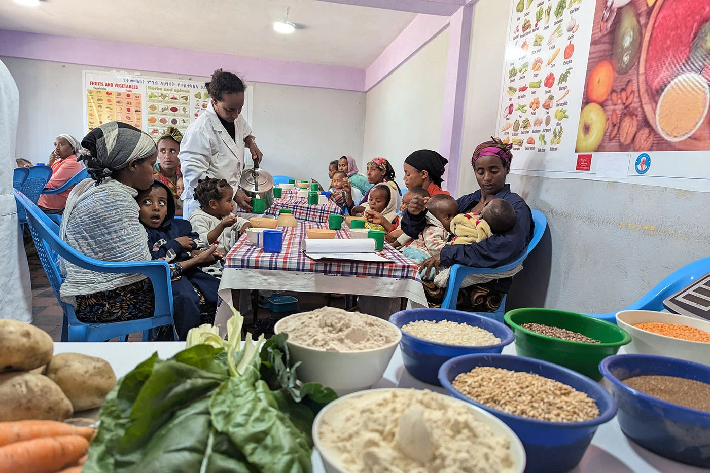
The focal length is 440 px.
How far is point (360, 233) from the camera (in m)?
2.31
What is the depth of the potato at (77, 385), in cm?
73.2
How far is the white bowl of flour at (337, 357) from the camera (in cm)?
80.3
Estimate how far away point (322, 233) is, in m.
2.23
